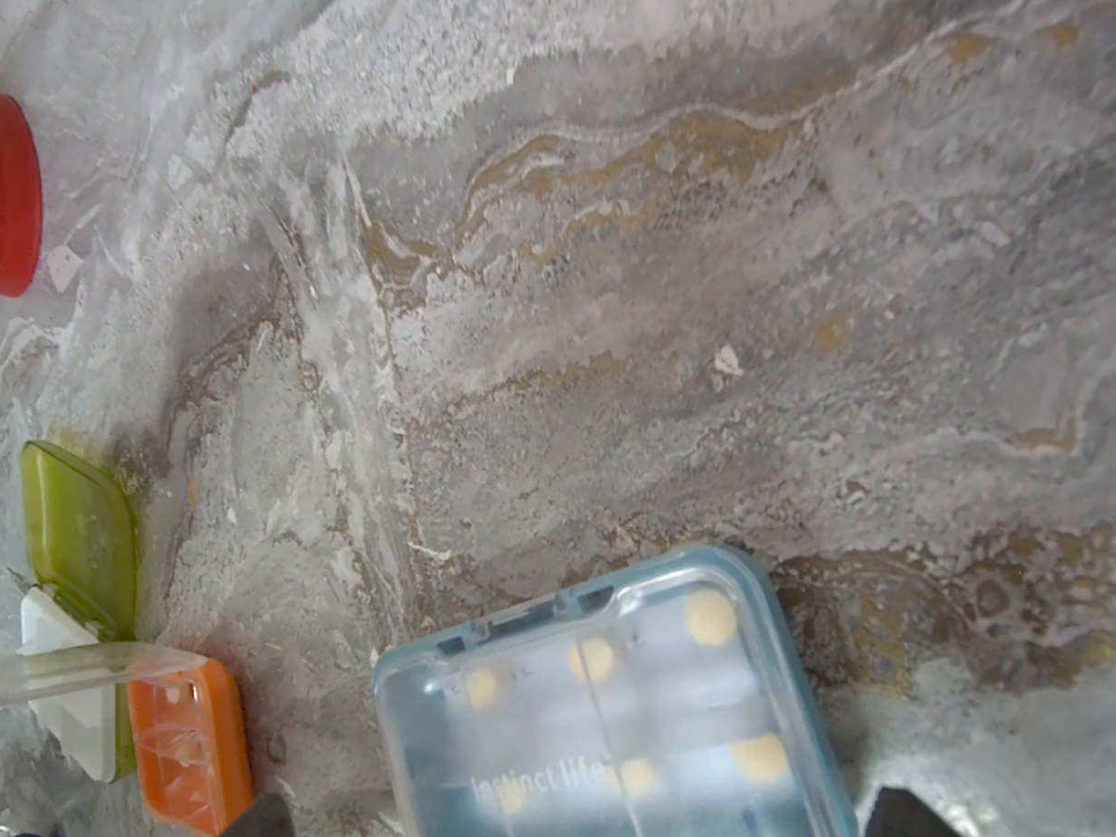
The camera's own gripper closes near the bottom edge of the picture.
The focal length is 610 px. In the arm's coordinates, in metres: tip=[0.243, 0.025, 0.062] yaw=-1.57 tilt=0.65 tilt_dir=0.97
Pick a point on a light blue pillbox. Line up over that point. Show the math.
Light blue pillbox: pixel (612, 757)
Going straight down, the gripper lands at: (707, 706)
Gap right in the image ≈ -0.023 m
Gap up in the image ≈ -0.017 m
Image right, in the arm's axes = (cos(yaw), sin(yaw)) = (cos(-1.57), sin(-1.57)) = (0.001, -1.000)
Image up, in the arm's axes = (-sin(yaw), cos(yaw)) = (1.000, 0.001)
Move = gap right × image right + gap up × image up = -0.023 × (0.001, -1.000) + (-0.017) × (1.000, 0.001) = (-0.017, 0.023) m
New position = tip + move = (0.243, 0.025) + (-0.017, 0.023) = (0.226, 0.048) m
Distance to move = √((-0.017)² + 0.023²) = 0.029 m
Already lined up (within 0.02 m)? 0.029 ≥ 0.02, so no
